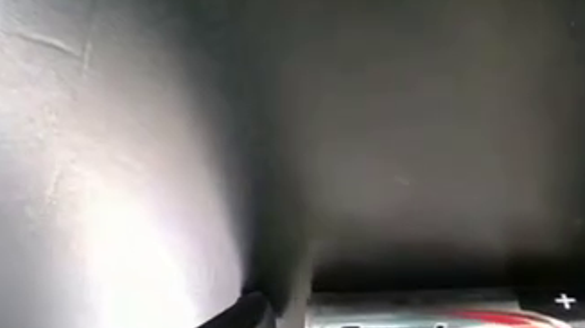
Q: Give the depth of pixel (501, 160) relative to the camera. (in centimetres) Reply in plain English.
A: From the look of it, pixel (501, 160) is 8.4 centimetres from the camera.
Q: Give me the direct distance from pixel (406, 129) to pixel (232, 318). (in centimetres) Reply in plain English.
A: In the real scene, pixel (406, 129) and pixel (232, 318) are separated by 4.1 centimetres, point to point.
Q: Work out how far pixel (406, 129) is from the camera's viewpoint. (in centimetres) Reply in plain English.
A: Looking through the camera, pixel (406, 129) is about 8.1 centimetres away.
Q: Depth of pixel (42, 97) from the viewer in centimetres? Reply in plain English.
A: The distance from the camera to pixel (42, 97) is 8.0 centimetres.
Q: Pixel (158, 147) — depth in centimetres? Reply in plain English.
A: The picture puts pixel (158, 147) at a depth of 8.5 centimetres.
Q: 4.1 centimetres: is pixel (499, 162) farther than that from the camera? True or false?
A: True.
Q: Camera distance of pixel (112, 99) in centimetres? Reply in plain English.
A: From the look of it, pixel (112, 99) is 8.0 centimetres from the camera.
